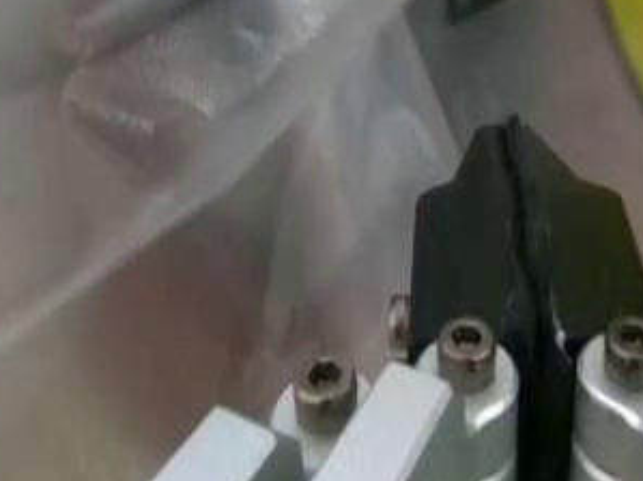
### Estimate depth: point <622, 368>. Use millimeters.
81mm

### Distance of point <512, 202> from the lens? Use millimeters.
111mm

### Depth estimate for point <497, 198>, please. Use millimeters.
111mm

### Range to point <495, 162>? Use millimeters.
117mm

